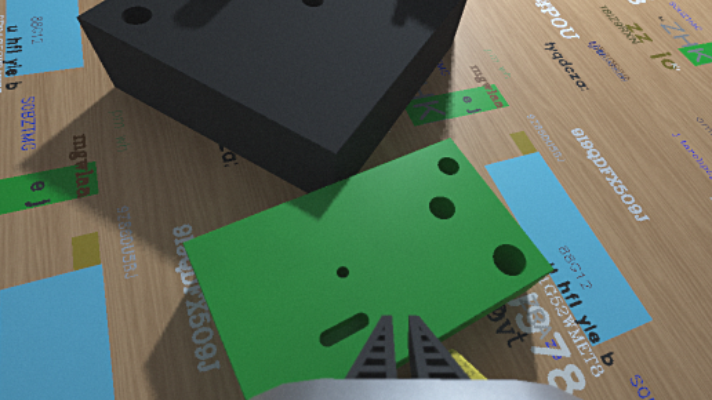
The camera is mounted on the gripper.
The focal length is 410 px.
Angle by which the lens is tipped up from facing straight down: 32°
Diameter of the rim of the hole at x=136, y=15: 1.9 cm
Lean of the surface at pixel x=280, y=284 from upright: 90°
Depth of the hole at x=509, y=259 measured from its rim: 2.6 cm
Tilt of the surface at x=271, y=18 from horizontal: 0°
